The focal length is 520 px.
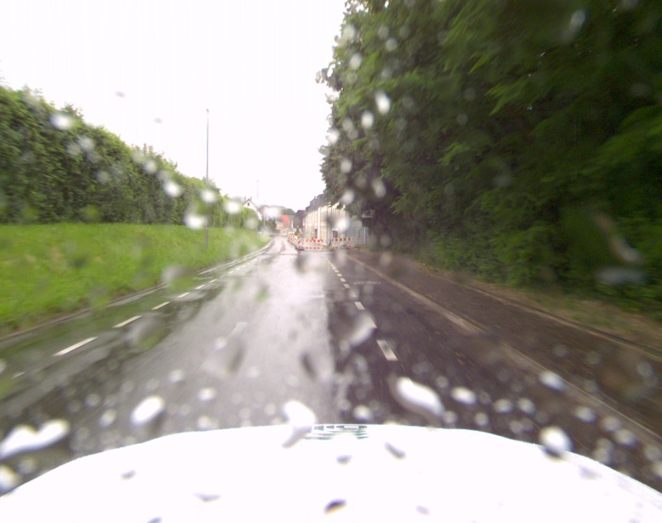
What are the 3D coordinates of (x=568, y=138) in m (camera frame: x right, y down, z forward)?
(4.27, -2.22, 9.38)

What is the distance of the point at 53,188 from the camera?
16.5 meters

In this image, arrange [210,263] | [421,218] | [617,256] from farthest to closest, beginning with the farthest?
1. [210,263]
2. [421,218]
3. [617,256]

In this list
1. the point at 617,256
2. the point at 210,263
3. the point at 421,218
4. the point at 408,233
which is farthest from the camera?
the point at 408,233

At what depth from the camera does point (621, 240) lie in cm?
791

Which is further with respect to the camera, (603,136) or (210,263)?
(210,263)

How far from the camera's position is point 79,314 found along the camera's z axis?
34.0 ft

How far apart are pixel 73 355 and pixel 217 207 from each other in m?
45.3

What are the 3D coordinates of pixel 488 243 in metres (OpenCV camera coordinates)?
(4.06, -0.49, 13.56)

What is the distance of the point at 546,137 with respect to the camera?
9562 millimetres

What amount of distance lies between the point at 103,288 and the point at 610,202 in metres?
10.4

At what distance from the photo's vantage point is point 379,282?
15.8 m

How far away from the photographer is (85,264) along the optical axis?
1285 centimetres

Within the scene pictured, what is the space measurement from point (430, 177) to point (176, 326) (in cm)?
862

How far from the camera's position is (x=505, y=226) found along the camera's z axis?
1135 centimetres

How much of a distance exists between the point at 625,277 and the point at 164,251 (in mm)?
16533

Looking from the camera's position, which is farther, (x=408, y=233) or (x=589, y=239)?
(x=408, y=233)

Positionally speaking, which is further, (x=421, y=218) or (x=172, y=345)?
(x=421, y=218)

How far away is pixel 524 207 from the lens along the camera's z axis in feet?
38.1

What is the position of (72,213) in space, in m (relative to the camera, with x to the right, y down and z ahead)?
(-9.07, -1.69, 17.85)

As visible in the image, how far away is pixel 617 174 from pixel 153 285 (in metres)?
12.1

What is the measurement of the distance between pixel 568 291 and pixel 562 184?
2.32 metres

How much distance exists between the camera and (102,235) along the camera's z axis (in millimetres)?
16582
